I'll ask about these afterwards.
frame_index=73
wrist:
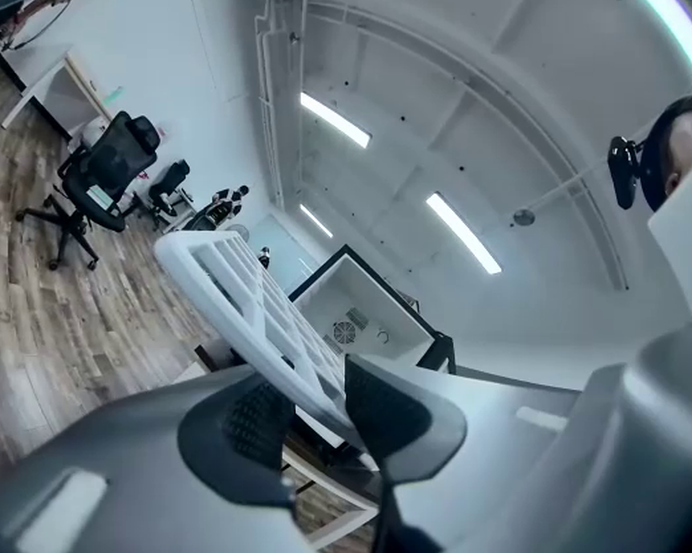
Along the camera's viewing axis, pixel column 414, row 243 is 4.16 m out.
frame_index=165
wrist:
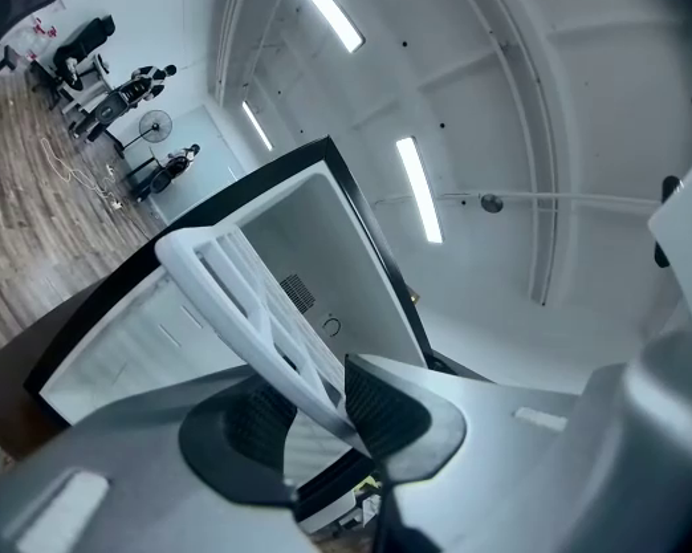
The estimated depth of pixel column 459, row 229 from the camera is 2.85 m.
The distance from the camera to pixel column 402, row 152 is 1.72 m.
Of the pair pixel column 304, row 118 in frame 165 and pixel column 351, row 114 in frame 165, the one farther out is pixel column 304, row 118 in frame 165.
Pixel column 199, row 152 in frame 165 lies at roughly 3.10 m from the camera.
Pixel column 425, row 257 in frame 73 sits 4.23 m from the camera.
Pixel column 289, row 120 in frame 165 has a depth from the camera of 3.57 m.
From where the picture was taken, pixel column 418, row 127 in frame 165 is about 2.14 m away.
